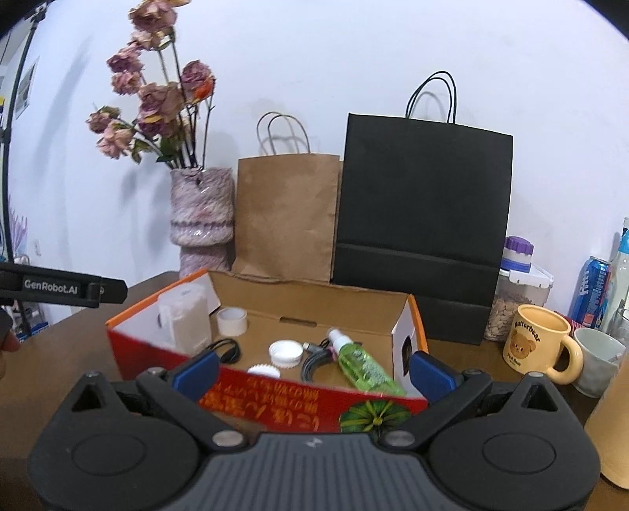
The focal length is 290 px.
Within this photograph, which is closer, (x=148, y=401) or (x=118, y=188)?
(x=148, y=401)

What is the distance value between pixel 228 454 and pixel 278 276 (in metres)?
0.47

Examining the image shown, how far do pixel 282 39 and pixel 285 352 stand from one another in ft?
1.96

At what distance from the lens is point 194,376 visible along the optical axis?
0.10 m

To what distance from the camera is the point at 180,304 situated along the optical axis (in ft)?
1.03

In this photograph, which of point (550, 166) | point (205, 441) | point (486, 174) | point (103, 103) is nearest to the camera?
point (205, 441)

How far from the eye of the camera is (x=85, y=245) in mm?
817

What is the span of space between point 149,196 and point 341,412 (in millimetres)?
722

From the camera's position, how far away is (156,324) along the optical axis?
1.087ft

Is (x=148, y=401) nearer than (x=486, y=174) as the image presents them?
Yes

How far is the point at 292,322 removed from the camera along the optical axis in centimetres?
45.1

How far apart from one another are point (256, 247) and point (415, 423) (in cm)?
50.1

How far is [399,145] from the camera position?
370mm

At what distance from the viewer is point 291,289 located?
1.447 feet

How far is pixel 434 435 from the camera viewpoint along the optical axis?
0.190 ft

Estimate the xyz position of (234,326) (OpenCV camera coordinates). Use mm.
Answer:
(-114, 59, 394)

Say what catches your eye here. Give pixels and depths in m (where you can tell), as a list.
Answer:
- toilet paper roll (184, 318): 0.316 m
- yellow bear mug (538, 343): 0.303 m
- green spray bottle (362, 363): 0.283 m
- black paper bag (423, 220): 0.389 m
- brown paper bag (287, 215): 0.493 m
- coiled black cable (226, 352)

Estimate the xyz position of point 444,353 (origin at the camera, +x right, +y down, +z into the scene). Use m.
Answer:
(0.187, 0.100, 0.387)
